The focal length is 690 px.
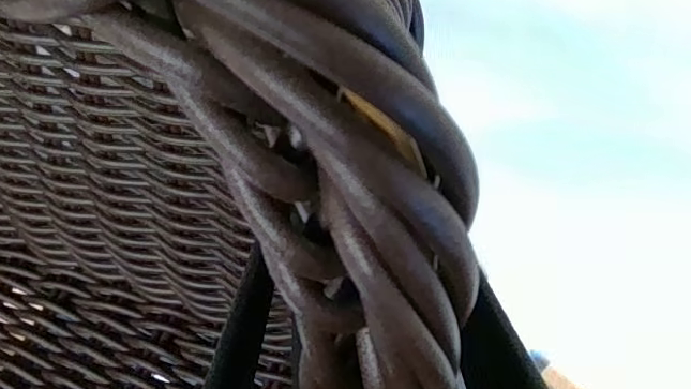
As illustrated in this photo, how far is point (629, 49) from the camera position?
0.333m

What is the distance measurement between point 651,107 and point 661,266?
8.0cm

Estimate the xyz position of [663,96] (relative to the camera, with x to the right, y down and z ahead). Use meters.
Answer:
(0.144, -0.044, 0.332)

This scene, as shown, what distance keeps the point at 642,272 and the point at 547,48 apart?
0.123 metres

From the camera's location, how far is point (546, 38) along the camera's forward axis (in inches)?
13.77

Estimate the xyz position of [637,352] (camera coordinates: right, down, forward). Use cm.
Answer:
(15.5, 8.5, 37.9)

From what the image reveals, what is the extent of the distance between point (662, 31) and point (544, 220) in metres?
0.108

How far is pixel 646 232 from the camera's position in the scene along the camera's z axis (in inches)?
14.03

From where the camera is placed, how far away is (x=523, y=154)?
1.231 feet

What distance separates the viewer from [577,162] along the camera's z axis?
36.2 centimetres

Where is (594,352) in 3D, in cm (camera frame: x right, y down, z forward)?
(13.7, 8.8, 39.1)

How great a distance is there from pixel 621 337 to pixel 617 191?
0.272 ft

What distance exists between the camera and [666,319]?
14.38 inches

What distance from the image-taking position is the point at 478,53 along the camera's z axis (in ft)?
1.210

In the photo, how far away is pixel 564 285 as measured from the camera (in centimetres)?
38.7

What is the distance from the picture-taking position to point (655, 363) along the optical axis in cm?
37.6
